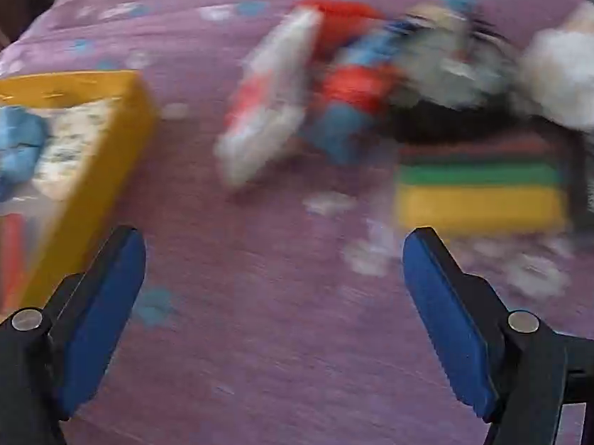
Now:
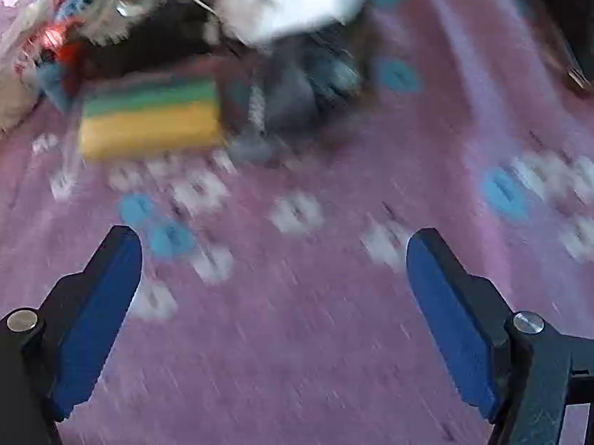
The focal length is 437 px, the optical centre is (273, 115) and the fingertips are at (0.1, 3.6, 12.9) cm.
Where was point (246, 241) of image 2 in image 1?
[586, 325]
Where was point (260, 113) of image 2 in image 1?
out of view
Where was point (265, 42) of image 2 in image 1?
out of view
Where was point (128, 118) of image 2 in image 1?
[468, 193]
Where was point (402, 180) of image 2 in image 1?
out of view
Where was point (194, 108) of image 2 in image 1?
[539, 192]
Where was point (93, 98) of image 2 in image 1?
[400, 160]
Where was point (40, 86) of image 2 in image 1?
[326, 134]
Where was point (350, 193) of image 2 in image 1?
out of view
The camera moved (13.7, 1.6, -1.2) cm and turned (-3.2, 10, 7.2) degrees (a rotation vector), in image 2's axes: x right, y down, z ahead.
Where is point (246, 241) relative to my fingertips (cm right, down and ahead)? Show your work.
Match in image 1: (586, 325)
Lens distortion: too large to triangulate
Estimated depth ≈ 18.3 cm
Right of the camera ≈ -1.2 cm
Down from the camera ≈ 5.5 cm
Offset = (right, down, depth) - fingertips = (-1.2, 5.5, 18.3) - (0.1, 3.6, 12.9) = (-1.3, 1.9, 5.4) cm
Between the fingers? no
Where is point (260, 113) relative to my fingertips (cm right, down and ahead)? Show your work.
Match in image 1: out of view, so can't triangulate
Estimated depth ≈ 19.7 cm
Right of the camera = (x - centre x) * depth / focal length = (260 - 273) * 19.7 / 437 = -0.6 cm
Down from the camera = (y - centre y) * depth / focal length = (113 - 115) * 19.7 / 437 = -0.1 cm
Offset = (right, down, depth) - fingertips = (-0.6, -0.1, 19.7) - (0.1, 3.6, 12.9) = (-0.7, -3.7, 6.8) cm
Between the fingers? no
